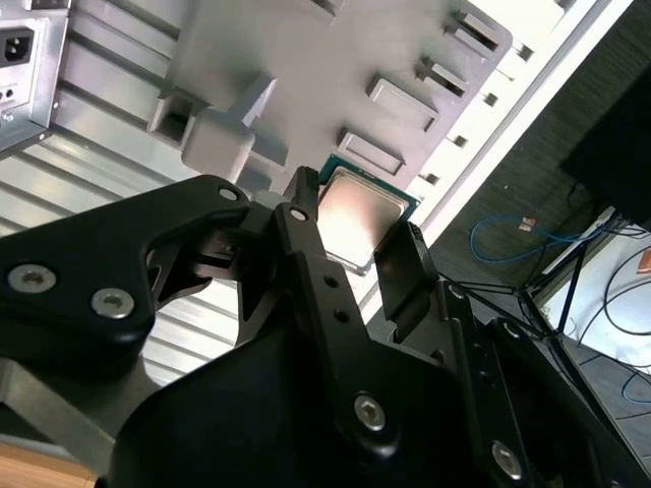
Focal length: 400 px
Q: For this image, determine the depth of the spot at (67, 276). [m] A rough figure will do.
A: 0.07 m
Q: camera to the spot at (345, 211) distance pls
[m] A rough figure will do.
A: 0.15 m
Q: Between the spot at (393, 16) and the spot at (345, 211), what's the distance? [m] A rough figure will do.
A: 0.21 m
